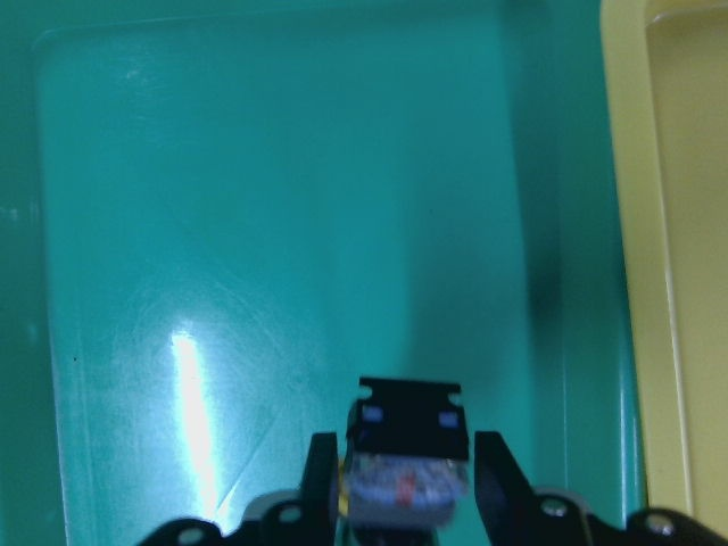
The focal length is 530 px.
Q: Okay, the point at column 143, row 115 versus the green-capped button near column 404, row 466: which one's closer to the camera?
[A] the green-capped button near column 404, row 466
[B] the point at column 143, row 115
A: A
Q: Give an estimate of the distance between the green-capped button near column 404, row 466 and the point at column 545, row 407.
[A] 9.8cm
[B] 14.1cm
A: A
Q: Which is nearer to us in this shot, the point at column 156, row 104 or the point at column 424, row 421?
[A] the point at column 156, row 104
[B] the point at column 424, row 421
A: B
Q: In this picture, how far from the camera is the point at column 205, row 337?
[A] 10.1cm
[B] 21.8cm
A: B
Q: How far back from the lens is the point at column 404, row 72?
[A] 10.3cm
[B] 20.8cm
A: B
Q: Estimate how far the point at column 205, row 337 lies from the point at column 156, row 104 in the physical scene.
[A] 29.8cm
[B] 5.6cm
[C] 9.8cm
[D] 17.1cm
A: C
